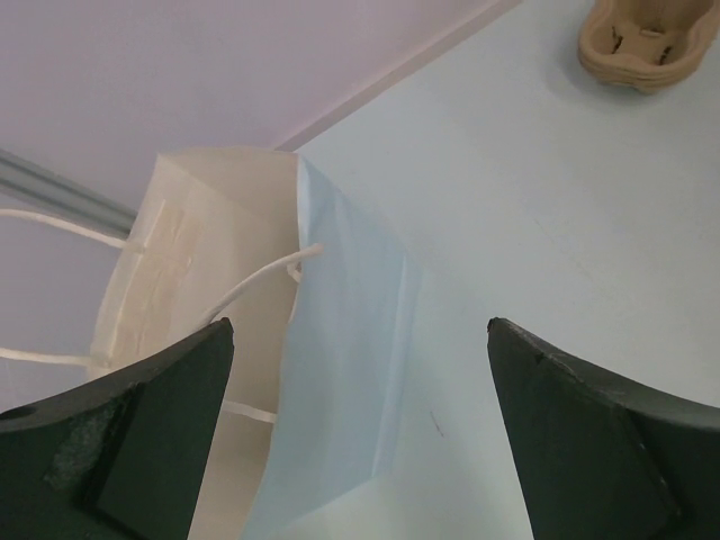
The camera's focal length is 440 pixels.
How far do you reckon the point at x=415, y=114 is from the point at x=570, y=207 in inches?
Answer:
8.5
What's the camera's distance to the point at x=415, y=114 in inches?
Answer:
21.0
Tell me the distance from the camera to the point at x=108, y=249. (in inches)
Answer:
22.6
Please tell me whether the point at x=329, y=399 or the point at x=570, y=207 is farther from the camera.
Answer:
point at x=570, y=207
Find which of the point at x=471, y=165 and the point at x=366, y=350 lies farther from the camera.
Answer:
point at x=471, y=165
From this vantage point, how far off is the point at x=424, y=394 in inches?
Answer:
17.5
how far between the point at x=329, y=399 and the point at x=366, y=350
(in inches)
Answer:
2.8
